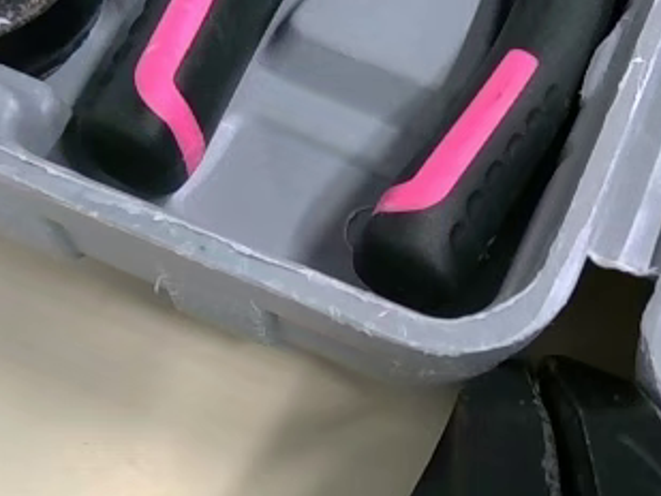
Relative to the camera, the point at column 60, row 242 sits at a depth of 9.8 centimetres.
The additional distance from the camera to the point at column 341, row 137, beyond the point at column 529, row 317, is 2.8 centimetres.
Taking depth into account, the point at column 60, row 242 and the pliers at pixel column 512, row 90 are 5.2 centimetres apart.
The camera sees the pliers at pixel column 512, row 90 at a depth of 9.3 centimetres.
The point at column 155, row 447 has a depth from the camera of 9.3 centimetres.
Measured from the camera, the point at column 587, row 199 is 8.5 centimetres away.
